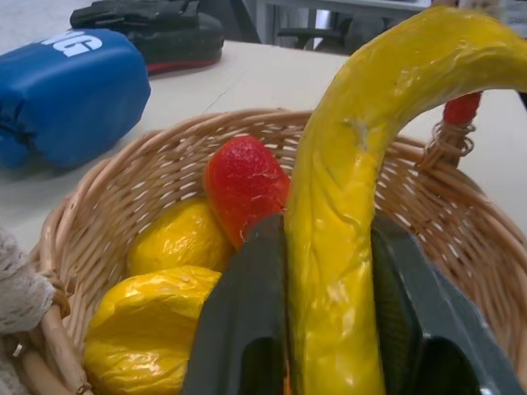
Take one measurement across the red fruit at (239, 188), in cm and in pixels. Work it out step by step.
Real size ≈ 4.6 cm
Edges: (214, 210), (275, 158)
Size in pixels = √((275 − 214)² + (210 − 158)²) = 80 px
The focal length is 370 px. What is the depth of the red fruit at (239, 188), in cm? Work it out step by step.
Distance = focal length × real size ÷ size in pixels = 370 × 4.6 ÷ 80 = 21.3 cm
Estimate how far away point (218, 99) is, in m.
0.502
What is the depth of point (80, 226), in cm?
16.0
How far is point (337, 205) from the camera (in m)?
0.076
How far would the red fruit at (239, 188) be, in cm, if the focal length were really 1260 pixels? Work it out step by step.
Distance = focal length × real size ÷ size in pixels = 1260 × 4.6 ÷ 80 = 72.5 cm
